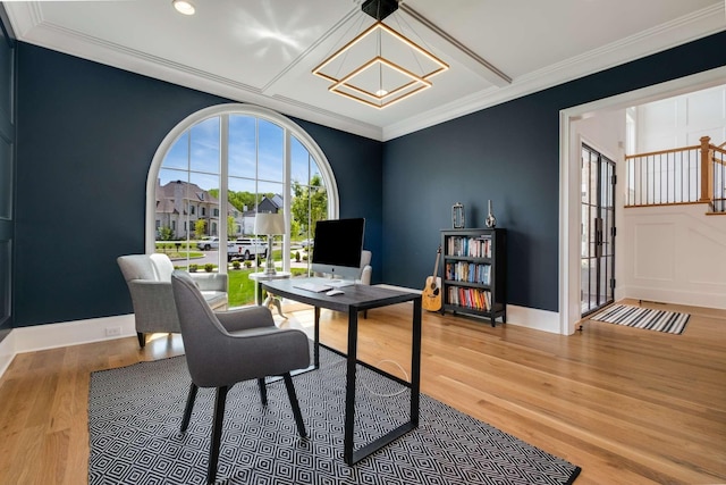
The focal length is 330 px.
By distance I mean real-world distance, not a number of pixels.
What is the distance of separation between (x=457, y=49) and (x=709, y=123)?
287 inches

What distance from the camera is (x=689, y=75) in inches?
107

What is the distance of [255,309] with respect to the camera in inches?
77.8

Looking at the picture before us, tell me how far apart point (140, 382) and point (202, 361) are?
136cm

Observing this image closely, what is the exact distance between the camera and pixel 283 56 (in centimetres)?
325

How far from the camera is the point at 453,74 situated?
3629 millimetres

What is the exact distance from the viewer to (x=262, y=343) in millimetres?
1448

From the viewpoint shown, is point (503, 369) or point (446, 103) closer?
point (503, 369)

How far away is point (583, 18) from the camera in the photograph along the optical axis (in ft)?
8.73

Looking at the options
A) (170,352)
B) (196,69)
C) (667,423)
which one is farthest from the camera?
(196,69)

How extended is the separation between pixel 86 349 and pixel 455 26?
4.30 meters

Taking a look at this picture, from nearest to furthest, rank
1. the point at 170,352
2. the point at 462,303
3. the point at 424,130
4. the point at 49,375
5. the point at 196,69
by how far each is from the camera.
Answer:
the point at 49,375
the point at 170,352
the point at 196,69
the point at 462,303
the point at 424,130

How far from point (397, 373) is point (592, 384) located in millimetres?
1356

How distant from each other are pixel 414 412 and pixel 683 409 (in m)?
1.64

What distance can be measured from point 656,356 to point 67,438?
419 cm

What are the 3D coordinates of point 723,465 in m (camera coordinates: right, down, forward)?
(1.62, 1.00, 1.46)

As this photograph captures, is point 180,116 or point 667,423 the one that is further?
point 180,116

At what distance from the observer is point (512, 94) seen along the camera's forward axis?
152 inches

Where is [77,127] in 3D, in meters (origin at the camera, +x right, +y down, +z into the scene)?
(-2.71, -1.09, 3.10)

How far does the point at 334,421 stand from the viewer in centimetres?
181

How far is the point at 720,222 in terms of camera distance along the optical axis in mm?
4707

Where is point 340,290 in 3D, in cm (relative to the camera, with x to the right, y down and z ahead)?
(-13, 28, 189)
